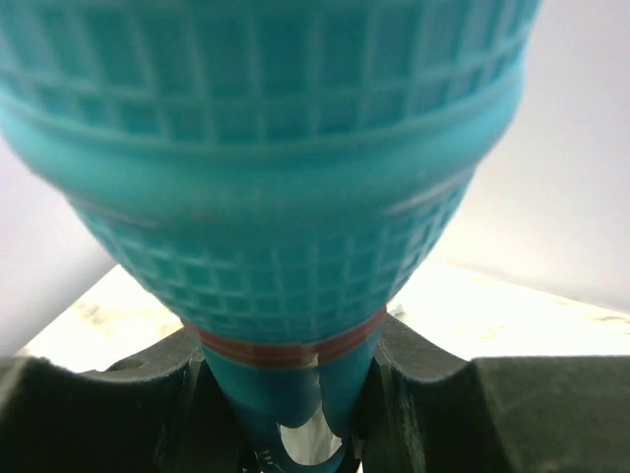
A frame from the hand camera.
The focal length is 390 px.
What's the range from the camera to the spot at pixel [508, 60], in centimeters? Around 4.4 cm.
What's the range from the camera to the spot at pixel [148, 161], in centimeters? Around 4.2 cm.
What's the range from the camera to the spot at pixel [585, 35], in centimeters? Around 39.2 cm.
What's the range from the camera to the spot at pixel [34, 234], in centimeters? Around 74.8 cm.
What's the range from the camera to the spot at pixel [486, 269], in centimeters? Around 67.0 cm.
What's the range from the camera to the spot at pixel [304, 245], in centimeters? Around 4.8 cm.
